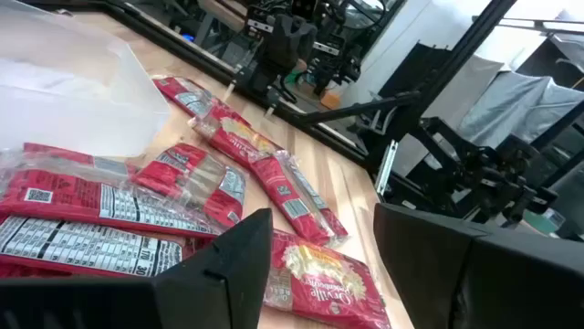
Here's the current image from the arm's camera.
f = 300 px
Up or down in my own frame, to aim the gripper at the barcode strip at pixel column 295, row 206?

Down

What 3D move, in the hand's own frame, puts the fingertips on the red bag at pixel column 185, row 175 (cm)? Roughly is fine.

Left: 12 cm, down: 5 cm and forward: 18 cm

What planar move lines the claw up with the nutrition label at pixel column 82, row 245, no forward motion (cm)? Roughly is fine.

Left: 15 cm and down: 6 cm

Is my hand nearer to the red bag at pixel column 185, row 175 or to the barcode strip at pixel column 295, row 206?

The red bag

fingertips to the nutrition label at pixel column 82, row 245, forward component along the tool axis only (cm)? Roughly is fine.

Around 7 cm

